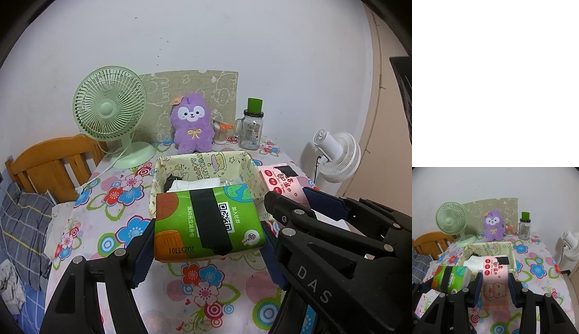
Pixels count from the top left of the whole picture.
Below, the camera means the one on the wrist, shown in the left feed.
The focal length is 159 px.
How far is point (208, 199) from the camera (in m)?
0.111
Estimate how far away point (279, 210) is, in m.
0.102
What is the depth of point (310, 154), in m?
0.808
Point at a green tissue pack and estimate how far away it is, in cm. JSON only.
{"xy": [208, 222], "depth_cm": 9.9}
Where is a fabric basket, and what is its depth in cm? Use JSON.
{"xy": [203, 162], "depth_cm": 33.8}
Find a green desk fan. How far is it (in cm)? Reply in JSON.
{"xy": [110, 115], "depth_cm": 32.2}
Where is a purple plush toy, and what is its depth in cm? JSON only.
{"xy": [193, 123], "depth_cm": 49.3}
